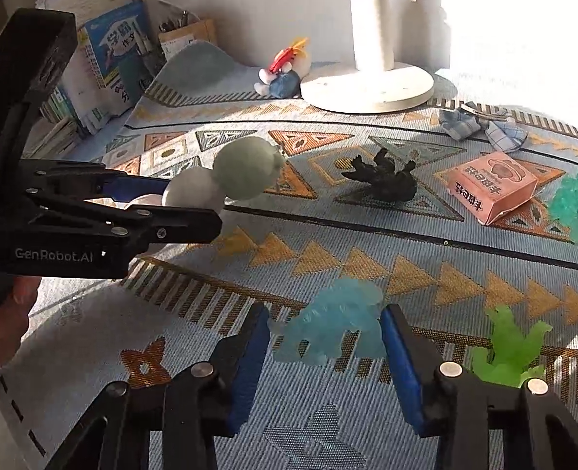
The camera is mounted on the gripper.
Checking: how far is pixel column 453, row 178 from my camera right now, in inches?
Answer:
6.9
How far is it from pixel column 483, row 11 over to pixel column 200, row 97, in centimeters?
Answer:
43.1
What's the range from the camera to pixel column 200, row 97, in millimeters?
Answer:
423
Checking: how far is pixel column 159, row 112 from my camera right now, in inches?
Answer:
16.5
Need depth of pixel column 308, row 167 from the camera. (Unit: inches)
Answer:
9.3
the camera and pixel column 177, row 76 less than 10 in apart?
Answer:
no
